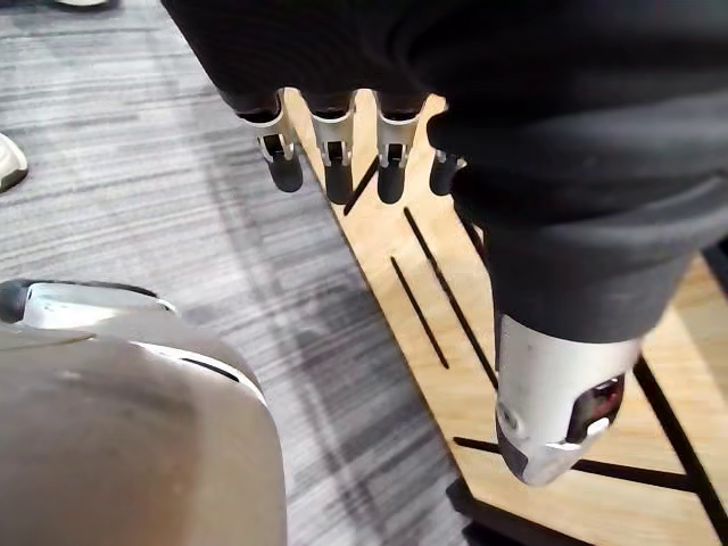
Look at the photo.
Operator: Say which is more distant from the camera: the surface at (242, 60) or the surface at (97, 474).
Robot: The surface at (97, 474)
Operator: The surface at (89, 482) is how far from the camera? In cm, please. Round it. Write numbers in words.
Robot: Twelve centimetres
Operator: Can you tell if the surface at (231, 385) is closer to the camera than the surface at (367, 304)? (yes/no)
Robot: Yes
Operator: In this picture, how far from the camera is the surface at (686, 357)? In cm, please. Round it. Write numbers in words.
Robot: Twenty-four centimetres
Operator: The surface at (67, 139) is how far from the camera? In cm, please. Round it. Write numbers in words.
Robot: Sixty centimetres
Operator: The surface at (89, 482) to the surface at (367, 304), how far? In cm, please. Round it. Write numbers in words.
Robot: Fifty-nine centimetres
